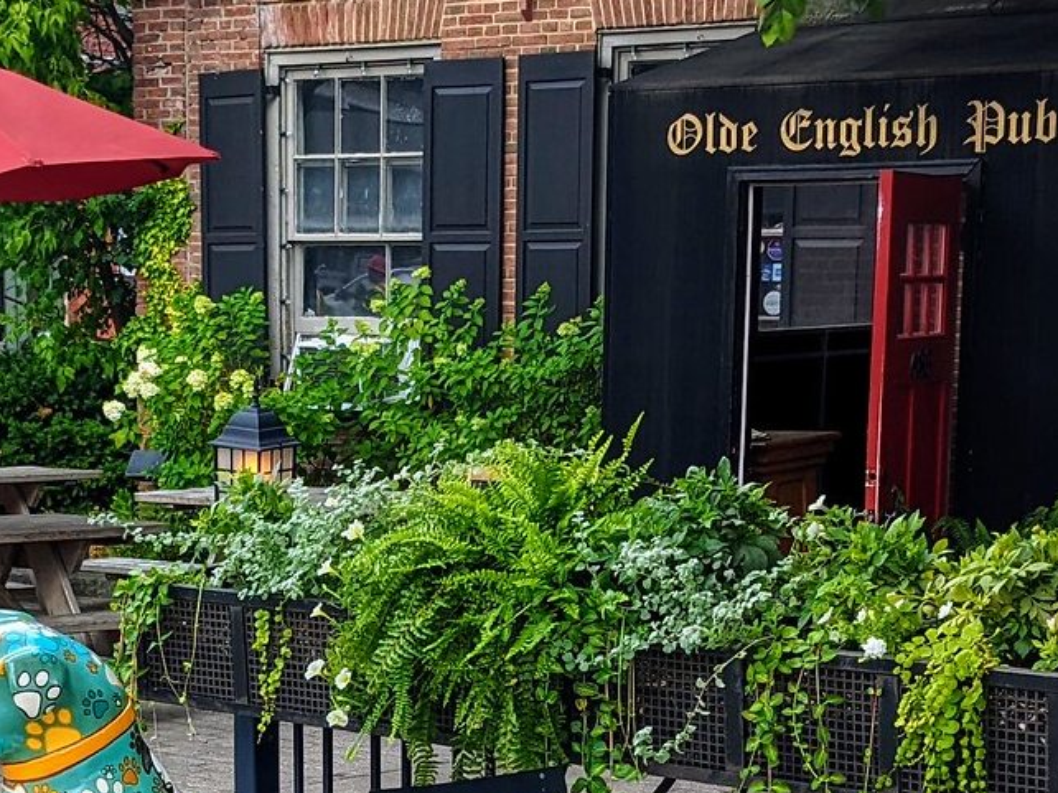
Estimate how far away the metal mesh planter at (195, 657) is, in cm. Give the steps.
Edge pixels: (195, 588), (195, 708)
True size: about 30.4 cm
Apparent size = 708 - 588 = 120 px
Focal length: about 2160 px
Depth = focal length * true size / apparent size = 2160 * 30.4 / 120 = 547.2 cm
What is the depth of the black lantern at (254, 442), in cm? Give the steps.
Edge pixels: (212, 443), (297, 443)
True size: about 28.7 cm
Apparent size = 297 - 212 = 85 px
Depth = focal length * true size / apparent size = 2160 * 28.7 / 85 = 729.3 cm
